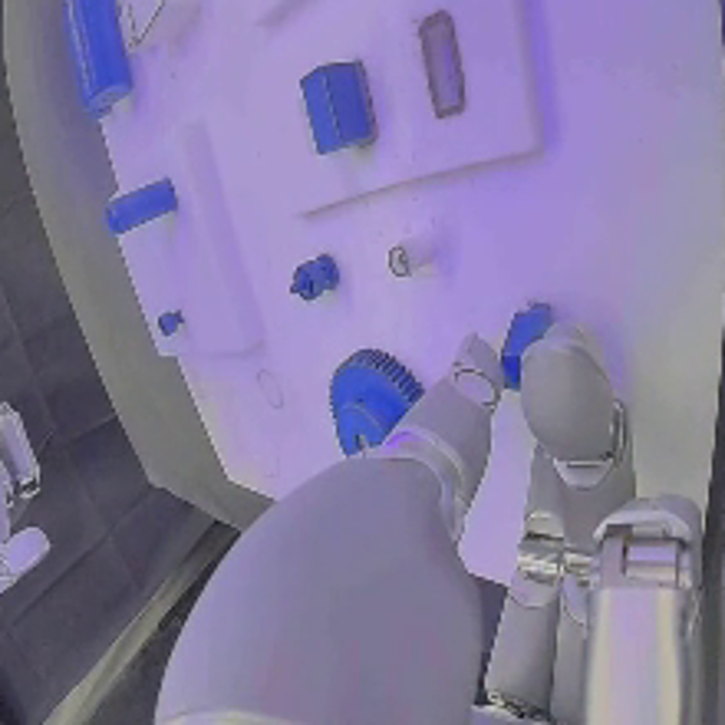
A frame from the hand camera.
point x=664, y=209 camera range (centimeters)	10.3
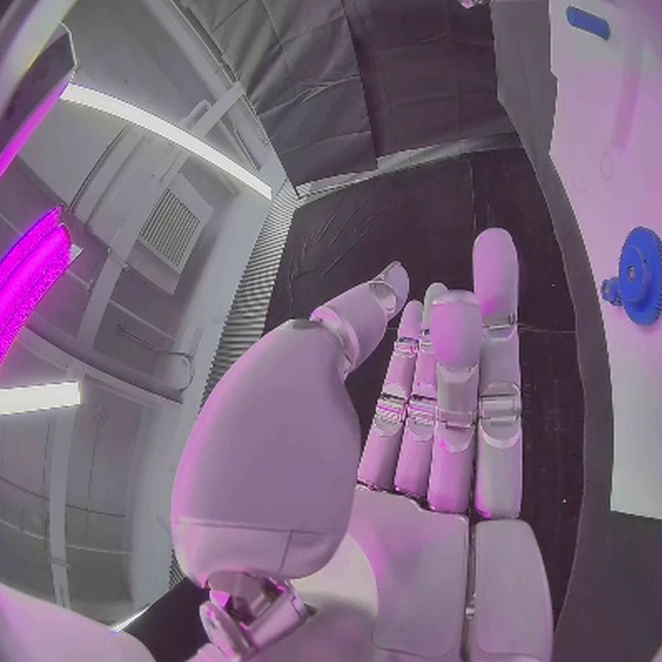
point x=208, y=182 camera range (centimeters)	195.4
